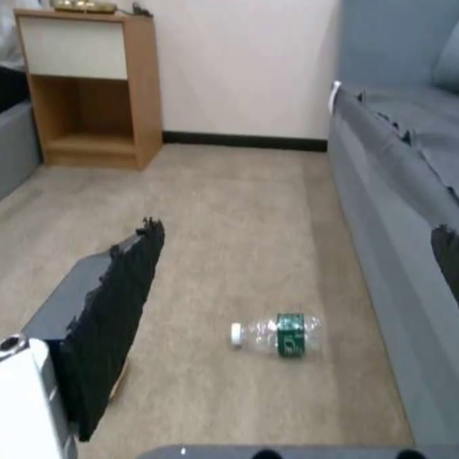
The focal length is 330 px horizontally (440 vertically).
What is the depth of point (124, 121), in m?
1.56
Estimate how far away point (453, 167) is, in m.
0.53
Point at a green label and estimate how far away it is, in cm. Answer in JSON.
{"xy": [289, 322], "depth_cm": 64.7}
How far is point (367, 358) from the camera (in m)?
0.68
